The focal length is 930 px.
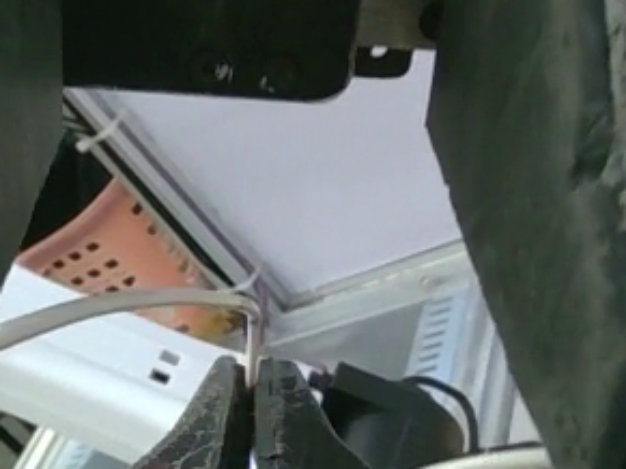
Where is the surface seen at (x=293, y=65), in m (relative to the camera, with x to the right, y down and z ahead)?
(-0.003, -0.023, 0.129)

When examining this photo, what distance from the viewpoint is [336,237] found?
75.1cm

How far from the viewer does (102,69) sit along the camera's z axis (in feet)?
0.42

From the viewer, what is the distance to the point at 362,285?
75.6cm

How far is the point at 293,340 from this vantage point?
0.76m

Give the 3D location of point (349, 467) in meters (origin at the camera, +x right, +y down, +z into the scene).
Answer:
(0.004, 0.024, 0.097)

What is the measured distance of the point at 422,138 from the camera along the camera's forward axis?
665 millimetres

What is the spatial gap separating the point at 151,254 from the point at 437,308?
0.25 metres

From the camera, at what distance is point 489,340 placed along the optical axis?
1.983ft

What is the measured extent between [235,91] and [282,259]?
25.91 inches

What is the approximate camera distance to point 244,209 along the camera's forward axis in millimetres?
760

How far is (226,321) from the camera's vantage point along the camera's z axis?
0.80 meters

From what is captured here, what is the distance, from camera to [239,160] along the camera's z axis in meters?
0.73

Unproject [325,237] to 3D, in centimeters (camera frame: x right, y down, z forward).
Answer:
(1.0, 0.3, 75.5)
